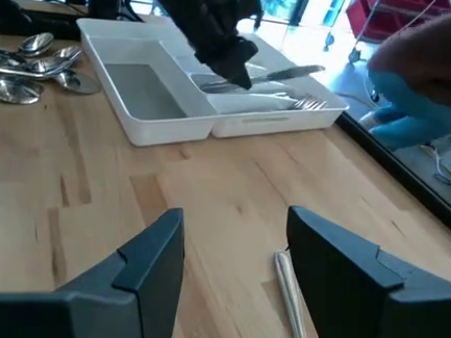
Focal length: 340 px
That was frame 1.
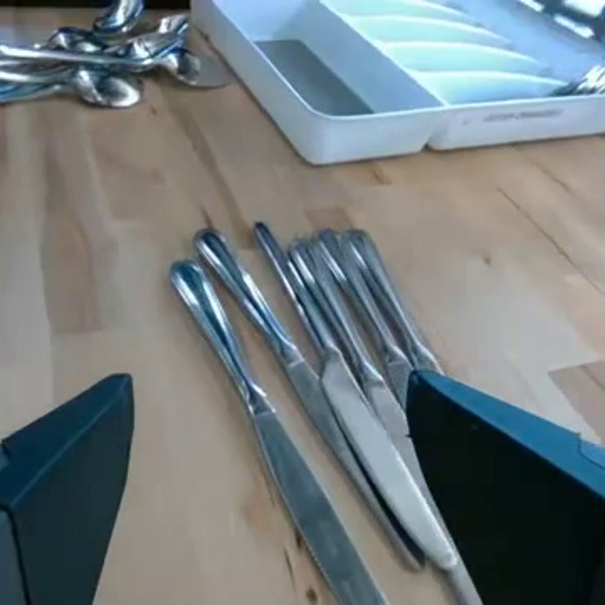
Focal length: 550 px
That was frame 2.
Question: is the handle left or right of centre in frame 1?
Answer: Right.

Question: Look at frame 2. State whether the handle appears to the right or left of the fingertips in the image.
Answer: Left.

